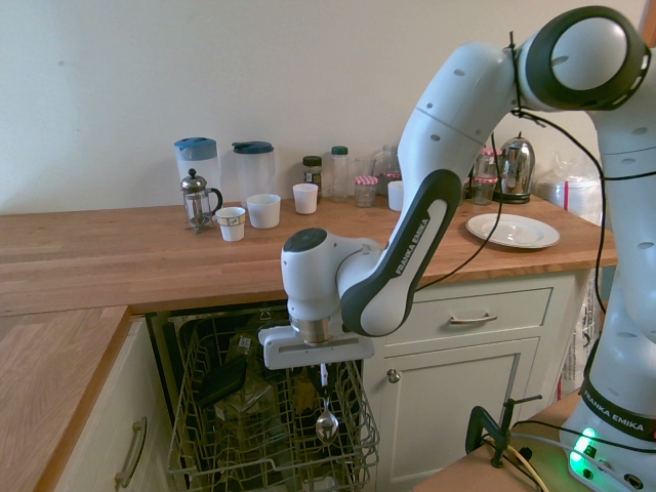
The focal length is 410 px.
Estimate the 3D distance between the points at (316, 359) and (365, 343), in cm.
9.3
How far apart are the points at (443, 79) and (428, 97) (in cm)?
2.8
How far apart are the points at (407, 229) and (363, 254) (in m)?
0.115
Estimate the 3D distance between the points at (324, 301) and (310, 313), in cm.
2.9
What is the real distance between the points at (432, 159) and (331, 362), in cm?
40.9
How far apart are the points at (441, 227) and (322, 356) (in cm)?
33.1
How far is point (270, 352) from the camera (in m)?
0.718
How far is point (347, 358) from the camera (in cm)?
73.7
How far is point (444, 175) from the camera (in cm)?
52.8
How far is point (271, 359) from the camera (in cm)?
72.7
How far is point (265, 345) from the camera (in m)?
0.711
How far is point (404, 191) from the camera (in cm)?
55.7
